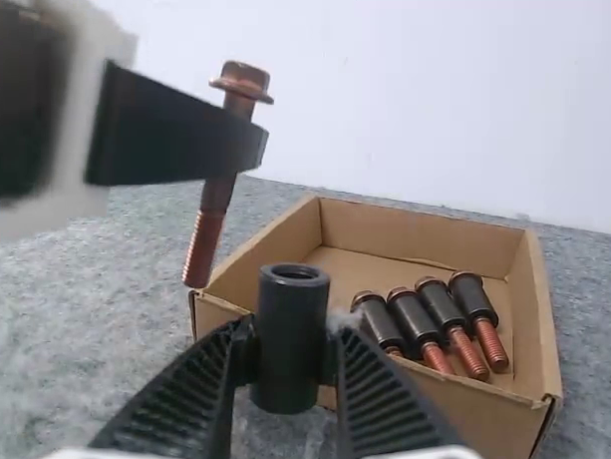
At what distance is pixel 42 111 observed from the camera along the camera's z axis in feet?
0.243

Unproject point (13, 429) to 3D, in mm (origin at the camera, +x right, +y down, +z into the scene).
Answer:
(-147, 101, 227)

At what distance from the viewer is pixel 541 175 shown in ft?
1.640

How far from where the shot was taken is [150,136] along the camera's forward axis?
94 mm

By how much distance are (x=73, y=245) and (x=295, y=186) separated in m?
0.287

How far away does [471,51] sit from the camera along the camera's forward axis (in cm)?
47.3

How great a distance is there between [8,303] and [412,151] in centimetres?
43.4

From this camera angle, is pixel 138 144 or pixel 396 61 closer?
pixel 138 144

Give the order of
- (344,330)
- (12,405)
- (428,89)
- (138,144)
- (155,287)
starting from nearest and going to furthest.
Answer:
(138,144)
(344,330)
(12,405)
(155,287)
(428,89)

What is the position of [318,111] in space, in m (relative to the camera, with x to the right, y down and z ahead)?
(0.016, -0.150, 0.569)

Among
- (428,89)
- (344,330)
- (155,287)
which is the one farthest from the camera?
(428,89)

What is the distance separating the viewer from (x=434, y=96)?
1.668 feet

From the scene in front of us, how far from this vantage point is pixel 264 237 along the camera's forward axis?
0.322 meters

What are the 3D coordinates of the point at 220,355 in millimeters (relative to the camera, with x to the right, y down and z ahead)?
(-20, 30, 108)

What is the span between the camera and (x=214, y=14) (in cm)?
56.3

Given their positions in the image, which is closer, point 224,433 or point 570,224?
point 224,433

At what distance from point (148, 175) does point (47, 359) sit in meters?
0.235

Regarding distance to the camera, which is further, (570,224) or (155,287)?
(570,224)

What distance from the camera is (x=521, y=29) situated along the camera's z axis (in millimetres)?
447

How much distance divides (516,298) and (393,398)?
27.9cm

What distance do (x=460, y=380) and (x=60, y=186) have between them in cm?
18.3

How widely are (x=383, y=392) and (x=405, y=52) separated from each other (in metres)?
0.476

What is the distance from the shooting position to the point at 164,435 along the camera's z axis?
82 millimetres
